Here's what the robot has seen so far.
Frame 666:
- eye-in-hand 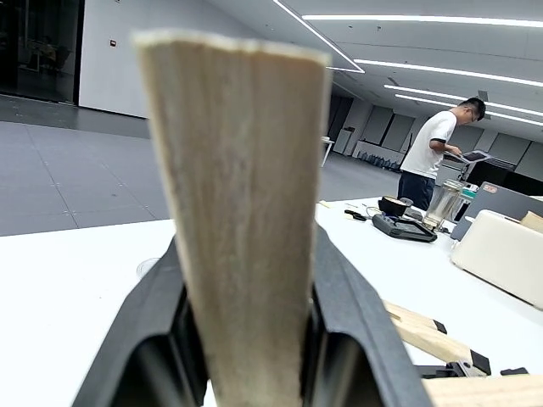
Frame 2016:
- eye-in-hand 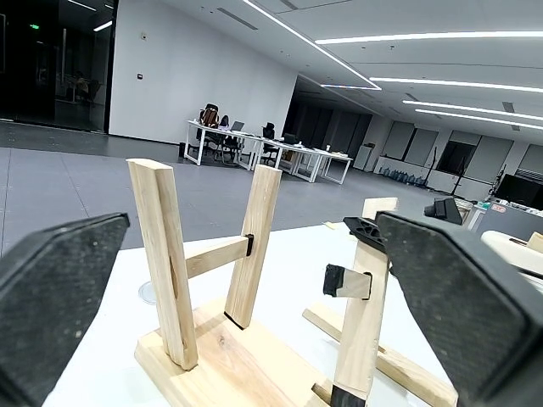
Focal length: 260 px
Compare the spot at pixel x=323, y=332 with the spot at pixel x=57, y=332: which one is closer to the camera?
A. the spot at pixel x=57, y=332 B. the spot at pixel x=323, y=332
A
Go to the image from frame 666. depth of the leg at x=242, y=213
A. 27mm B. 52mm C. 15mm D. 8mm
B
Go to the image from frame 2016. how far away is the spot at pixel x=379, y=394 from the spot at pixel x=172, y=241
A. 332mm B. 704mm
A
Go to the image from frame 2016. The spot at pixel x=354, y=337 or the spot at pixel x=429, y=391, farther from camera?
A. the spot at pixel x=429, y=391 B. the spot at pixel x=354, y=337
A
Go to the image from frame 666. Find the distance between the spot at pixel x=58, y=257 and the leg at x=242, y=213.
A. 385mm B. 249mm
A
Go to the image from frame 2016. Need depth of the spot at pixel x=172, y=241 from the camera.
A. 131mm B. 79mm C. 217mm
C
